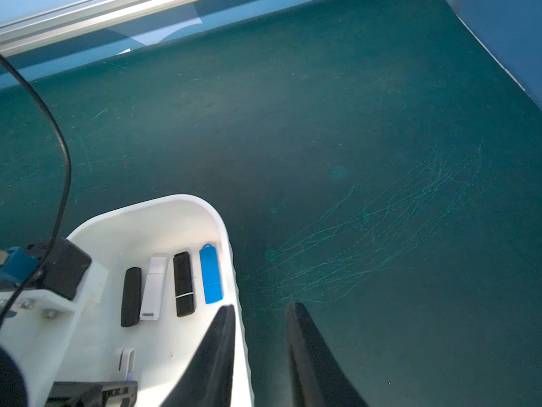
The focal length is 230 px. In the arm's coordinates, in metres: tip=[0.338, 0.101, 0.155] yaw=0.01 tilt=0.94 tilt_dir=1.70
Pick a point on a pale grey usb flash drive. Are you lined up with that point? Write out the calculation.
Pale grey usb flash drive: pixel (126, 362)
Where the gripper would land if lowered vertically: (279, 320)
Gap right in the picture ≈ -0.147 m
Gap up in the picture ≈ -0.036 m
Picture right, in the arm's axes = (cos(yaw), sin(yaw)) = (cos(0.01), sin(0.01)) = (1.000, 0.010)
Picture up, in the arm's axes = (-sin(yaw), cos(yaw)) = (-0.010, 1.000)
Move = gap right × picture right + gap up × picture up = -0.147 × (1.000, 0.010) + (-0.036) × (-0.010, 1.000) = (-0.147, -0.037) m
Target = tip + move = (0.338, 0.101) + (-0.147, -0.037) = (0.191, 0.064) m
Length of the move = √((-0.147)² + (-0.037)²) = 0.152 m
Lined up (within 0.02 m)? 0.152 ≥ 0.02, so no
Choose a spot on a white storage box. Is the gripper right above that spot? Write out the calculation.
White storage box: pixel (176, 200)
Where the gripper would land if lowered vertically: (279, 320)
Gap right in the picture ≈ -0.090 m
Gap up in the picture ≈ 0.095 m
Picture right, in the arm's axes = (cos(yaw), sin(yaw)) = (cos(0.01), sin(0.01)) = (1.000, 0.010)
Picture up, in the arm's axes = (-sin(yaw), cos(yaw)) = (-0.010, 1.000)
Move = gap right × picture right + gap up × picture up = -0.090 × (1.000, 0.010) + 0.095 × (-0.010, 1.000) = (-0.091, 0.094) m
Target = tip + move = (0.338, 0.101) + (-0.091, 0.094) = (0.247, 0.195) m
Length of the move = √((-0.091)² + 0.094²) = 0.131 m
Lined up (within 0.02 m)? 0.131 ≥ 0.02, so no
